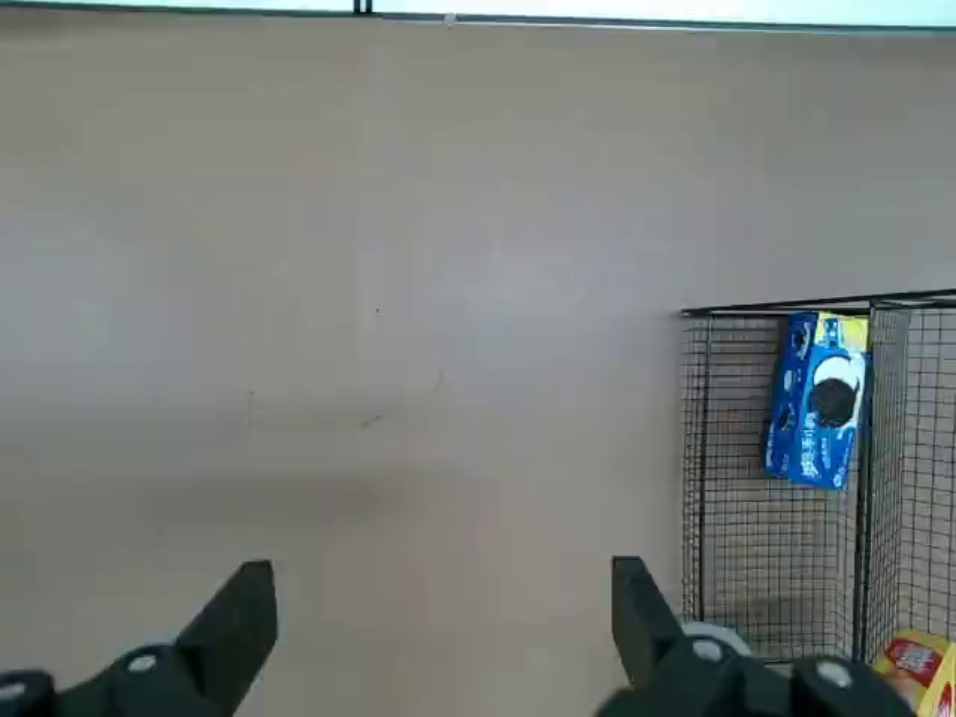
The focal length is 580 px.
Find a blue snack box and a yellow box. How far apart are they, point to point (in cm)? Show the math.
Blue snack box: at (822, 369), depth ≈ 57.1 cm
Yellow box: at (917, 663), depth ≈ 44.5 cm
Difference in the image plane ≈ 22.5 cm
Depth difference = 57.1 - 44.5 = 12.6 cm
Total distance = √(difference in the image plane² + depth difference²) = √(22.5² + 12.6²) = 25.8 cm
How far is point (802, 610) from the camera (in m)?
0.65
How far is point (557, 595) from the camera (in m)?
0.63
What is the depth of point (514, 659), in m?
0.63
